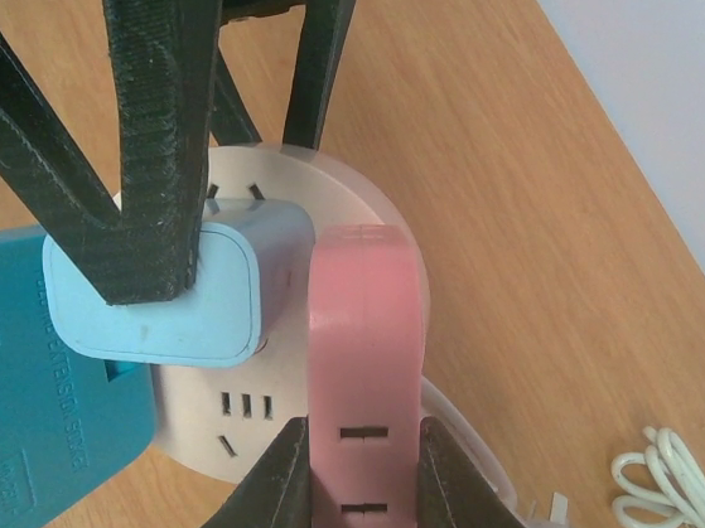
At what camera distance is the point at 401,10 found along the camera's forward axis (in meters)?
0.433

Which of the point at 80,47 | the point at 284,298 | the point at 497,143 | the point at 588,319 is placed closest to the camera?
the point at 284,298

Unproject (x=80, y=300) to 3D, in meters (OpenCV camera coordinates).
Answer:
(-0.051, 0.007, 0.093)

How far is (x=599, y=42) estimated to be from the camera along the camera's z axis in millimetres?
490

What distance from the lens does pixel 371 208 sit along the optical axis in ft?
0.440

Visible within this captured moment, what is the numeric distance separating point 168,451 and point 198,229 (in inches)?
3.83

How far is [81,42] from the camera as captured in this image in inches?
11.93

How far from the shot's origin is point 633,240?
1.455ft

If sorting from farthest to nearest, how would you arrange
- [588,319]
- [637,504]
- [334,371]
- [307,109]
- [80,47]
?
[588,319] → [637,504] → [80,47] → [307,109] → [334,371]

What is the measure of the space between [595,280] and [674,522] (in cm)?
17.9

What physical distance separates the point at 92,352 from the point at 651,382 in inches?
16.44

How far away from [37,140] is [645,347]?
1.449ft

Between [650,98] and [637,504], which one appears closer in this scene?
[637,504]

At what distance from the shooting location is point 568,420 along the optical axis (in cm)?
34.3

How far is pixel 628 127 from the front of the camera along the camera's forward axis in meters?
0.491

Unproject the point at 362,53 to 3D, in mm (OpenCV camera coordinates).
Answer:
(8, -167, 395)

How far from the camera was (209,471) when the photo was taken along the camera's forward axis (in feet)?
0.495

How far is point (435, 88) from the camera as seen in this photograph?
1.355ft

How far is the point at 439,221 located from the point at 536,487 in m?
0.190

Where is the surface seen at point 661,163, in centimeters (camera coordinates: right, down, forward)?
(30.2, -9.9, 47.5)

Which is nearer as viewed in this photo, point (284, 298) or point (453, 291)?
point (284, 298)

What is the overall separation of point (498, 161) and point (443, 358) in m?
0.183

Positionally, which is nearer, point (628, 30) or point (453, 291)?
point (453, 291)
